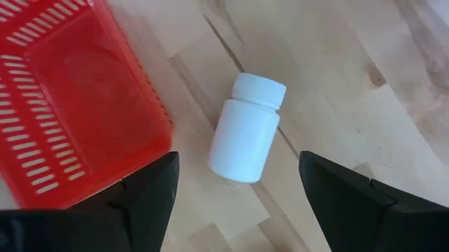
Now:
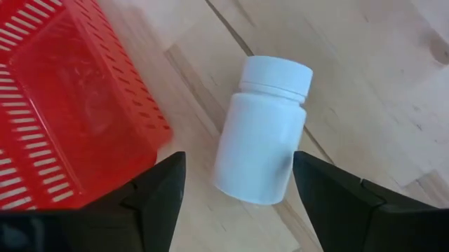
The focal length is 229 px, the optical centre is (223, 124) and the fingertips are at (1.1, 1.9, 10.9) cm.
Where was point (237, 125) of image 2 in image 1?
[230, 124]
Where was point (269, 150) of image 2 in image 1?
[253, 144]
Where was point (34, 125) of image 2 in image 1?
[50, 114]
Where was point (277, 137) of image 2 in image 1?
[258, 135]
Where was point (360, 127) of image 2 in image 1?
[318, 127]
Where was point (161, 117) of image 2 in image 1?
[166, 114]
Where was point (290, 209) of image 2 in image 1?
[263, 187]
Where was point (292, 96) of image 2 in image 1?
[271, 105]
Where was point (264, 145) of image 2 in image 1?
[249, 140]
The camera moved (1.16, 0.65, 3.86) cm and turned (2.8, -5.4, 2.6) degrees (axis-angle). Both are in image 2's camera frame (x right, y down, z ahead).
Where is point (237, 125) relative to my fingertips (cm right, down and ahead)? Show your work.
Same point in image 1: (230, 124)
Lens distortion: small
With the camera's turn undone = (230, 124) rotated by (-2.8, 5.4, -2.6) degrees = (252, 134)
Disparity in x = 252 − 237 = 15 px
Pixels from centre = 252 − 223 = 29 px
Depth = (focal length × move right − pixels from centre × move ahead) / disparity = (229 × 1.16 − 29 × 3.86) / 15 = (265.64 − 111.94) / 15 = 153.7 / 15 = 10.2 cm
Right of the camera = (x − centre x) × depth / focal length = (237 − 223) × 10.2 / 229 = 0.6 cm
Down from the camera = (y − centre y) × depth / focal length = (125 − 124) × 10.2 / 229 = 0.0 cm
From the fingertips = (right, down, depth) − fingertips = (0.6, 0.0, 10.2) − (1.1, 1.9, 10.9) = (-0.5, -1.9, -0.7) cm
Between the fingers? no
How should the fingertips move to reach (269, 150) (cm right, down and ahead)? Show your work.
Same point in image 1: (253, 144)
Lens distortion: small
With the camera's turn undone = (253, 144) rotated by (-2.8, 5.4, -2.6) degrees = (277, 154)
Disparity in x = 277 − 269 = 8 px, too small to triangulate
Estimated depth ≈ 10.3 cm
Right of the camera = (x − centre x) × depth / focal length = (269 − 223) × 10.3 / 229 = 2.1 cm
Down from the camera = (y − centre y) × depth / focal length = (150 − 124) × 10.3 / 229 = 1.2 cm
From the fingertips = (right, down, depth) − fingertips = (2.1, 1.2, 10.3) − (1.1, 1.9, 10.9) = (1.0, -0.7, -0.6) cm
Between the fingers? yes
